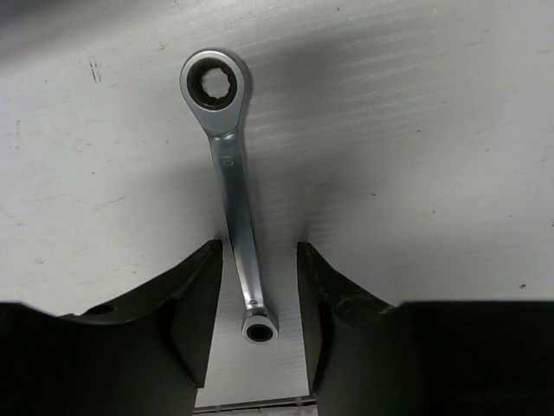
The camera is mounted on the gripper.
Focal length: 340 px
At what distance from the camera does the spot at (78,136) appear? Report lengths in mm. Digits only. 128
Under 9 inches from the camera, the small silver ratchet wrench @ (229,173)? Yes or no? yes
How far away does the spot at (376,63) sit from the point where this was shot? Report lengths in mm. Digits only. 111
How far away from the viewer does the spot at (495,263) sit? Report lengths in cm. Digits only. 15.1
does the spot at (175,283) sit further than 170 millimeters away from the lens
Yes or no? no
